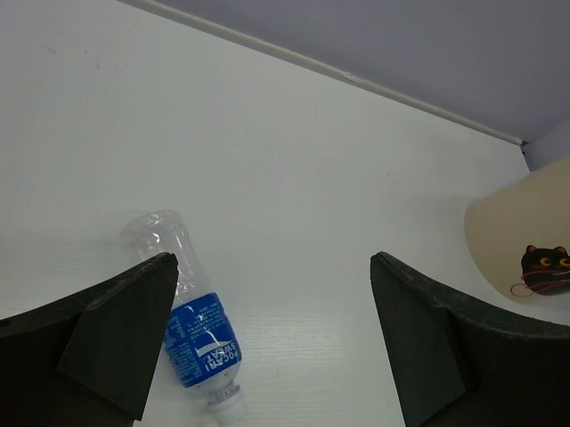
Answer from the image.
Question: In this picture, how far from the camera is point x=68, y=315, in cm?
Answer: 8.0 cm

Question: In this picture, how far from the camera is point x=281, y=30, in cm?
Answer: 60.7 cm

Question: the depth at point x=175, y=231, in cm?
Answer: 34.4 cm

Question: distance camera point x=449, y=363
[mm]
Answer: 80 mm

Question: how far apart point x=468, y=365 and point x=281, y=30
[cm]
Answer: 64.7 cm

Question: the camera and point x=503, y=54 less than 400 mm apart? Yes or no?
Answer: no

